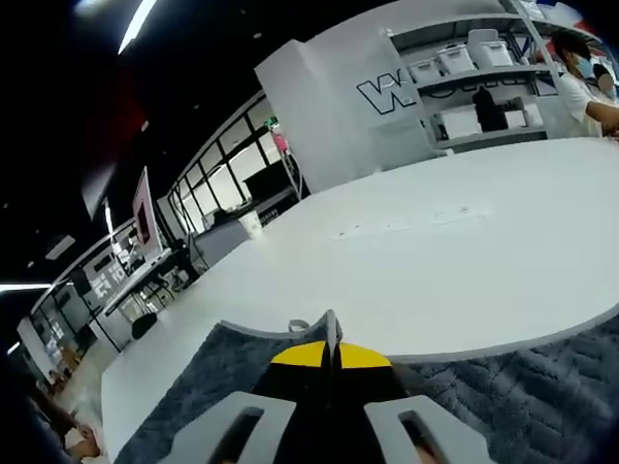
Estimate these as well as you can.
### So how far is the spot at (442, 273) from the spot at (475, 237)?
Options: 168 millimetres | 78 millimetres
78 millimetres

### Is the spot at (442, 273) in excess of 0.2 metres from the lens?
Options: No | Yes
No

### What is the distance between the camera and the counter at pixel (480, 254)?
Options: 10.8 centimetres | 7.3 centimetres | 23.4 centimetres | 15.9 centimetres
15.9 centimetres

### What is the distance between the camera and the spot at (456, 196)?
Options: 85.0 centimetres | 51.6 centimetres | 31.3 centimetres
31.3 centimetres

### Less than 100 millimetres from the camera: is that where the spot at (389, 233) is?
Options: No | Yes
No

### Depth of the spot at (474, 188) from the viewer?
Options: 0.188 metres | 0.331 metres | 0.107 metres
0.331 metres

